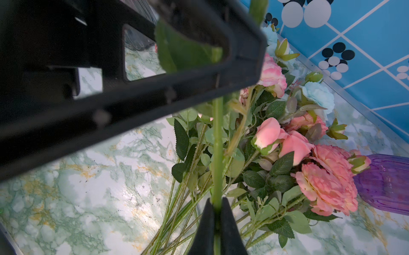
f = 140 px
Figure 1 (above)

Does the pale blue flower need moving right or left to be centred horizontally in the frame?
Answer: left
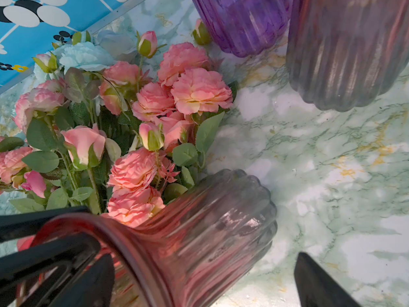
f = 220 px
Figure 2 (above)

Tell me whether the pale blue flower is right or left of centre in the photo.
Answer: left
